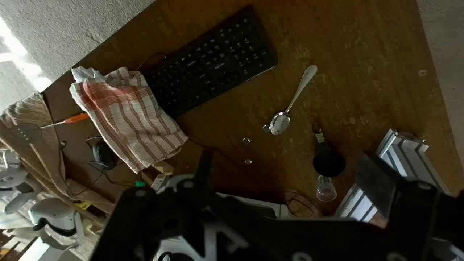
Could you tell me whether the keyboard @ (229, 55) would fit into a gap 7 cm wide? Nope
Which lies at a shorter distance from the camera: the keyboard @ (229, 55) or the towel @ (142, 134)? The keyboard
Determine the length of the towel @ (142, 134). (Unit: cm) About 27.9 cm
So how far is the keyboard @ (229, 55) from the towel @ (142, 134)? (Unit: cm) About 30.9 cm
